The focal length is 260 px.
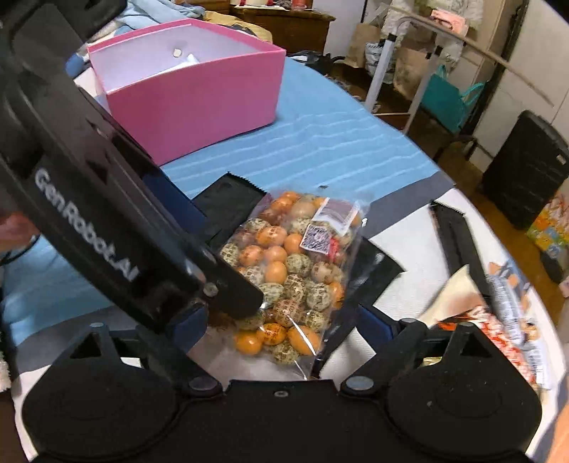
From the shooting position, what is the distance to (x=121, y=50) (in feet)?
0.987

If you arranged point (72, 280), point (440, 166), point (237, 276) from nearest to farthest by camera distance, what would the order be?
point (237, 276) → point (72, 280) → point (440, 166)

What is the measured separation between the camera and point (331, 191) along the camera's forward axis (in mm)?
273

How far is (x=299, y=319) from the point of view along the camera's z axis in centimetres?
15.5

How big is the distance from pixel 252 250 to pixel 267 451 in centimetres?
15.0

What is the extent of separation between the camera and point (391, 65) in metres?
1.155

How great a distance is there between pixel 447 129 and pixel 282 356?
141.7 cm

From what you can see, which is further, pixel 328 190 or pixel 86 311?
pixel 328 190

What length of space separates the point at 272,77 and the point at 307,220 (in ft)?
0.635

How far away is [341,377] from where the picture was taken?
165mm

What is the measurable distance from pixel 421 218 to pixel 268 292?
0.676ft

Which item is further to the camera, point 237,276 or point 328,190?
point 328,190

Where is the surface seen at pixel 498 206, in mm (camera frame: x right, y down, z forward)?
(1107, -212, 1001)

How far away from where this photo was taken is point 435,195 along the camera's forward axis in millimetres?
296

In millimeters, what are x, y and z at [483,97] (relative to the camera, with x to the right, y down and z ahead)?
(1072, -794, 913)

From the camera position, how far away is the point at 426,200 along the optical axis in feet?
0.942

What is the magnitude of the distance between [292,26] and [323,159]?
104.4 cm

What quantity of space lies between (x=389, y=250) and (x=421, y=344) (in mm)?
169

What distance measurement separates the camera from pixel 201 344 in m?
0.171

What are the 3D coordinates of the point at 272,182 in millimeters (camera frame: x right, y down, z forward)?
(-8, -68, 272)

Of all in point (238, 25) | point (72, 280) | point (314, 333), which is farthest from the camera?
point (238, 25)

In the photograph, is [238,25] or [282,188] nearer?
[282,188]

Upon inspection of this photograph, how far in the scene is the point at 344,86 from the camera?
4.338 ft
